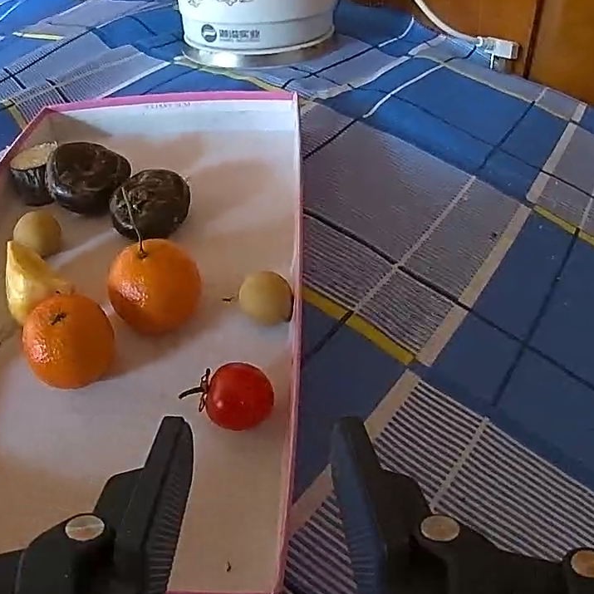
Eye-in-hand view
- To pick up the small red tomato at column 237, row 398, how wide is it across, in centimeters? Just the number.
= 2.8
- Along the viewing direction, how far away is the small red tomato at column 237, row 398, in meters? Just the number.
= 0.184
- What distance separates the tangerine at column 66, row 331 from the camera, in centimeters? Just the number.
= 19.1
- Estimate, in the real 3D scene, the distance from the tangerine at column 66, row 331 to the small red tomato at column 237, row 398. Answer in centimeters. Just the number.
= 7.2
